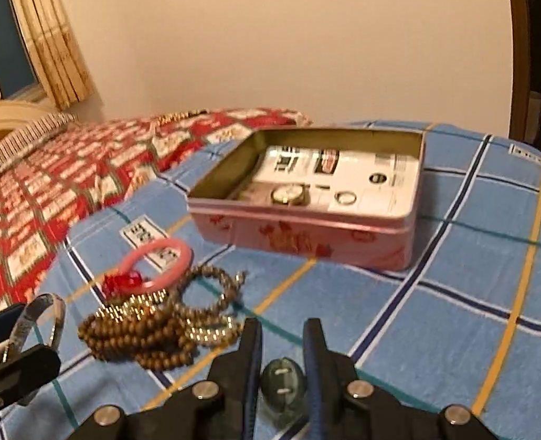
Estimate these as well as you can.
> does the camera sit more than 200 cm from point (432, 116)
Nope.
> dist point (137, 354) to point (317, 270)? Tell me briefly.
About 14.8 cm.
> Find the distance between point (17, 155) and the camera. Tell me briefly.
Somewhere near 135.4 cm.
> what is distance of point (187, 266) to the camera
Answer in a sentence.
That's 27.5 cm.
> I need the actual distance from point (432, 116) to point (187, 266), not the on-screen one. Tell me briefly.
Straight line: 128.4 cm.
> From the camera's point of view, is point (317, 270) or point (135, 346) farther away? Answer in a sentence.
That's point (317, 270).
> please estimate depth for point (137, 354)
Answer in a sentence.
Point (137, 354) sits about 20.3 cm away.
